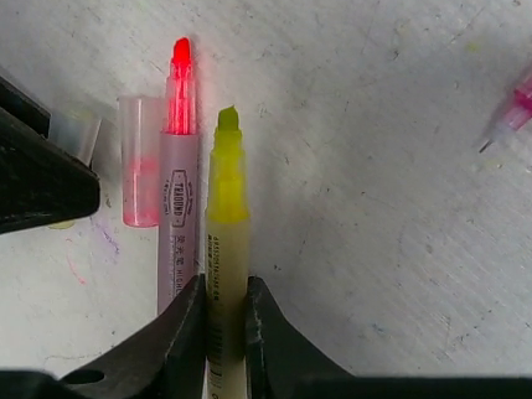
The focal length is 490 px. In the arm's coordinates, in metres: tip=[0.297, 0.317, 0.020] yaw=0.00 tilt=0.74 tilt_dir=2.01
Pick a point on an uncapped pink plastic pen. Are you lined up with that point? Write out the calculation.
Uncapped pink plastic pen: at (180, 177)
Where the gripper would land if lowered vertically: (234, 283)
Offset right in the picture ≈ -0.012 m
Offset up in the picture ≈ 0.034 m
Picture right, in the arm's axes = (cos(yaw), sin(yaw)) = (cos(0.00), sin(0.00)) = (1.000, 0.000)
Picture up, in the arm's axes = (-sin(yaw), cos(yaw)) = (0.000, 1.000)
Move = offset right × picture right + offset up × picture up = -0.012 × (1.000, 0.000) + 0.034 × (0.000, 1.000) = (-0.012, 0.034) m
New position = tip + move = (0.297, 0.317) + (-0.012, 0.034) = (0.285, 0.351) m
Length of the move = √((-0.012)² + 0.034²) = 0.036 m
Lined up (within 0.02 m)? 0.036 ≥ 0.02, so no
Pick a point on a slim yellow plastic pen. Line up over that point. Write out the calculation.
Slim yellow plastic pen: at (226, 195)
Where the gripper would land if lowered vertically: (234, 283)
Offset right in the picture ≈ 0.011 m
Offset up in the picture ≈ 0.033 m
Picture right, in the arm's axes = (cos(yaw), sin(yaw)) = (cos(0.00), sin(0.00)) = (1.000, 0.000)
Picture up, in the arm's axes = (-sin(yaw), cos(yaw)) = (0.000, 1.000)
Move = offset right × picture right + offset up × picture up = 0.011 × (1.000, 0.000) + 0.033 × (0.000, 1.000) = (0.011, 0.033) m
New position = tip + move = (0.297, 0.317) + (0.011, 0.033) = (0.308, 0.350) m
Length of the move = √(0.011² + 0.033²) = 0.035 m
Already lined up (within 0.02 m)? 0.035 ≥ 0.02, so no
